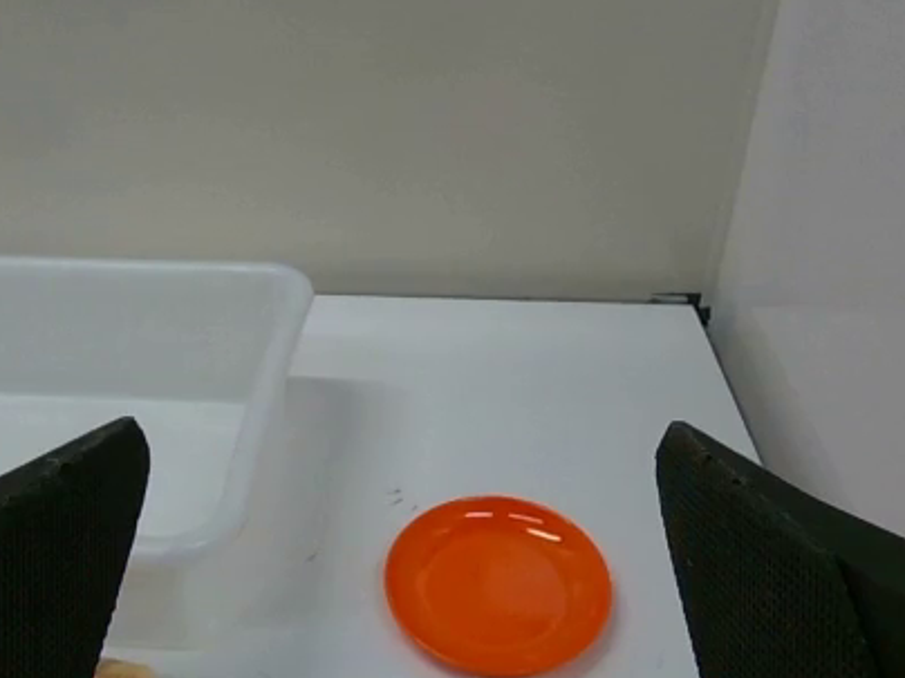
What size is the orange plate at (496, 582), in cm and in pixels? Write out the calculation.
True size ≈ 15.0 cm
Edges: (386, 586), (610, 586)
Size in the image = 610 - 386 = 224 px
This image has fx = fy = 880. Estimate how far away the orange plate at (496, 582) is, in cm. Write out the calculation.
Depth = focal length * true size / size in the image = 880 * 15.0 / 224 = 58.9 cm
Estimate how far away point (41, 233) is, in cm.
89.8
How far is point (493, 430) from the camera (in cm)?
73.3
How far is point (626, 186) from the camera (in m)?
0.86
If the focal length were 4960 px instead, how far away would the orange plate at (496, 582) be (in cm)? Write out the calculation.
Depth = focal length * true size / size in the image = 4960 * 15.0 / 224 = 332.1 cm
